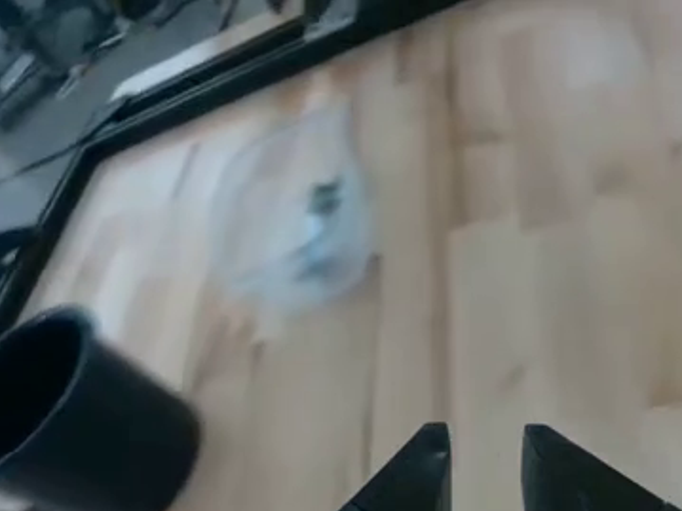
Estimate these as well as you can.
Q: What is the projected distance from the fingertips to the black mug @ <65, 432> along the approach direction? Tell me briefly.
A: Approximately 15.2 cm.
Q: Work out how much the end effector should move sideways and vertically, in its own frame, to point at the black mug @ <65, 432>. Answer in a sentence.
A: Move the gripper 17.8 cm left and 7.8 cm down.
